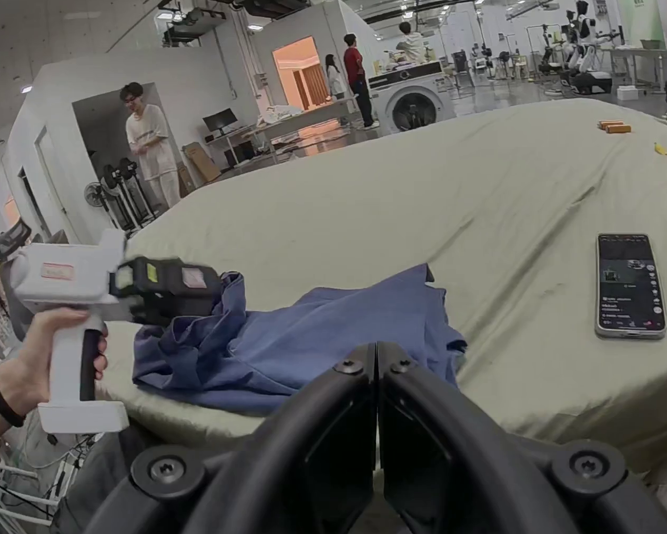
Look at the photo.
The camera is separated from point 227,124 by 586.6 centimetres.
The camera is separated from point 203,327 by 31.7 centimetres.
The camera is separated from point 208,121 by 558.4 centimetres.
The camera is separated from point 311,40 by 580.0 centimetres.
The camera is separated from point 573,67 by 305.2 centimetres.
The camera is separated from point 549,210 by 35.6 centimetres.
